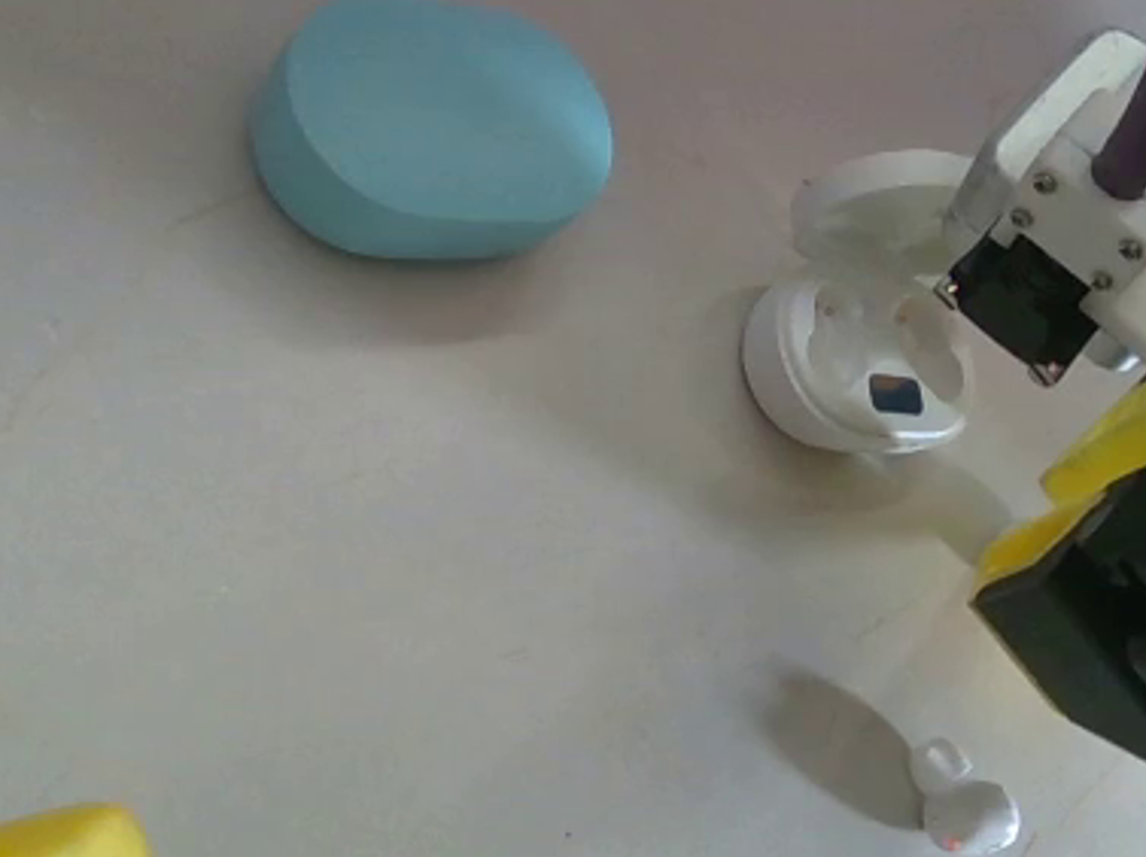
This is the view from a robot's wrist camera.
Input: To bring the white charging case at (855, 357) to the pale blue oval case at (421, 129), should the robot move it toward the left or the right side of the image?
Output: left
Input: Answer up or down. In the frame, which way is the pale blue oval case at (421, 129) from the white charging case at (855, 357)?
Output: up
Input: Quick one: the pale blue oval case at (421, 129) narrower than 2 centimetres? (yes/no)
Output: no
